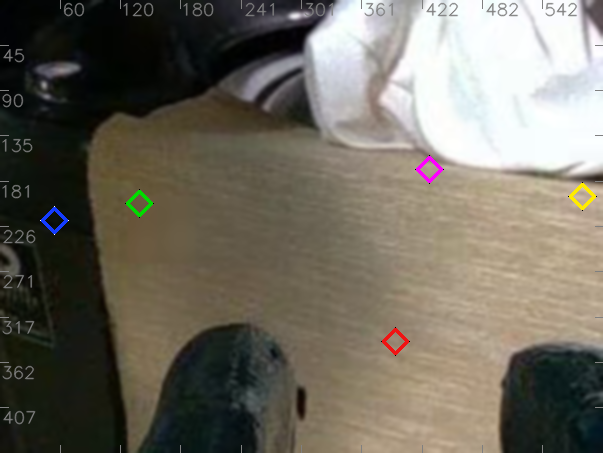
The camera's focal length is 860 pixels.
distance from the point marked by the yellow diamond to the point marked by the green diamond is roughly 0.20m
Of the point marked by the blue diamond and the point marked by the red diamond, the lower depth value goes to the point marked by the red diamond.
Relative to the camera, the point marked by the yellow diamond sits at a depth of 0.34m.
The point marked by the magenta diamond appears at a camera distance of 0.36m.
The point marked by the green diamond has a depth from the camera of 0.41m.
